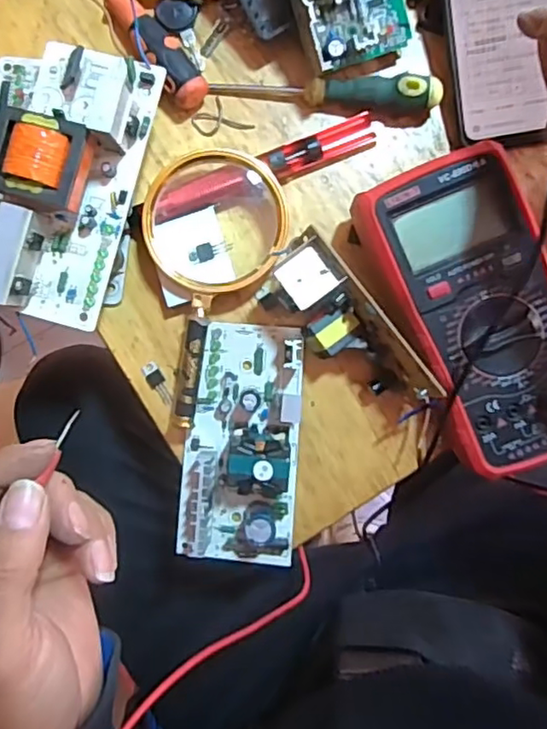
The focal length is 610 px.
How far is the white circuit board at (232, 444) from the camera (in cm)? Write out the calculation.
Edges: (250, 324), (232, 562)
Actual span parallel to the image plane ≈ 14.6 cm
Span in the image = √((250 - 232)² + (562 - 324)²) = 239 px
Depth = focal length · actual span / span in the image = 610 · 14.6 / 239 = 37.3 cm
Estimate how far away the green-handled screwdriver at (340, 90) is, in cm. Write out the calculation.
Edges: (208, 92), (444, 92)
Actual span parallel to the image plane ≈ 15.7 cm
Span in the image = 444 - 208 = 236 px
Depth = focal length · actual span / span in the image = 610 · 15.7 / 236 = 40.6 cm
